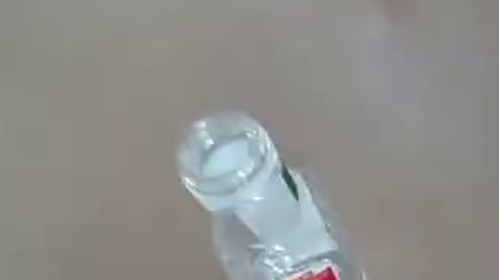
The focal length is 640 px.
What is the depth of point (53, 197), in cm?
53.5
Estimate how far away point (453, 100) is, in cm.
49.5
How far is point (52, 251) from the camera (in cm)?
50.2
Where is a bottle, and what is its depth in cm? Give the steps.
Location: (284, 252)
Edges: (222, 266), (322, 204)
Apparent size = √((322 − 222)² + (266 − 204)²) = 118 px
Real size ≈ 5.6 cm
Depth = focal length × real size ÷ apparent size = 640 × 5.6 ÷ 118 = 30.4 cm
